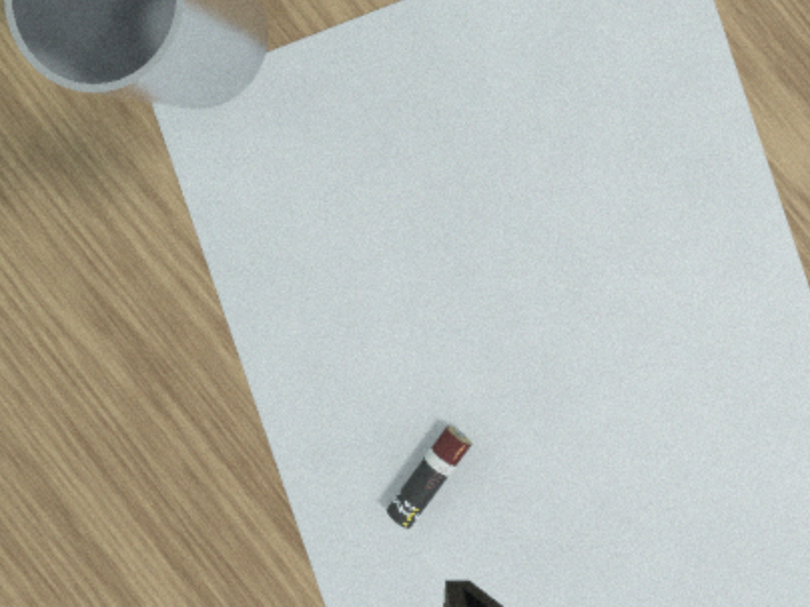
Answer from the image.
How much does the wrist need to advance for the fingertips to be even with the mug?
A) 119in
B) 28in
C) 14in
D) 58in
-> C
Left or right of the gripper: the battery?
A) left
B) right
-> B
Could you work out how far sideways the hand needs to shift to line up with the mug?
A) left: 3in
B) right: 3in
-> A
